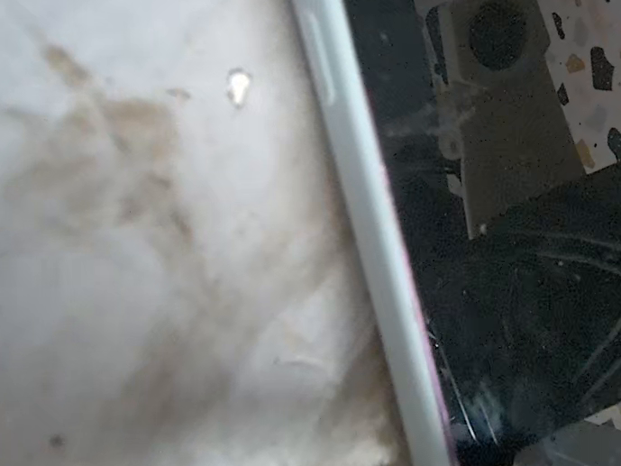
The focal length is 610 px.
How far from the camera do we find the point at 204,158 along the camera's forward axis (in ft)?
0.274

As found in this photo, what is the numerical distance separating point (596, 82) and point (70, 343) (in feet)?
0.303

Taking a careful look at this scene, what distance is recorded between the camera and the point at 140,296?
81 millimetres

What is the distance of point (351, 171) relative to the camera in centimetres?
9.0

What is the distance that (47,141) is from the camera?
77 millimetres

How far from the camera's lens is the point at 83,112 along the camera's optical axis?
3.08 inches

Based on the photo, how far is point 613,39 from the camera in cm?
10.6

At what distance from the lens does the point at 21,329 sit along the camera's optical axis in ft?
0.251

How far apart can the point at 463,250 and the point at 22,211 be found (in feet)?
0.189

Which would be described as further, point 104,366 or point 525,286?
point 525,286

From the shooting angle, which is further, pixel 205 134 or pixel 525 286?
pixel 525 286

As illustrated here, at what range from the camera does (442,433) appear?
9.5cm

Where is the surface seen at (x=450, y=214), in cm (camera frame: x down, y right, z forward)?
(-0.3, 2.3, 9.7)

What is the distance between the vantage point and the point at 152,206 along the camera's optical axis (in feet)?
0.267

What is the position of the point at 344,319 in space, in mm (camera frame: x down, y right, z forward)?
(12, 6, 93)

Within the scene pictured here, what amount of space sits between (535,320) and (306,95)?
0.054 metres

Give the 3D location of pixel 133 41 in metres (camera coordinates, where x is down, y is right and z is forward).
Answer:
(-0.021, -0.019, 0.080)

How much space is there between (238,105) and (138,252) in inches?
0.81

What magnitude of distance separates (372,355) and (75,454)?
0.037 metres
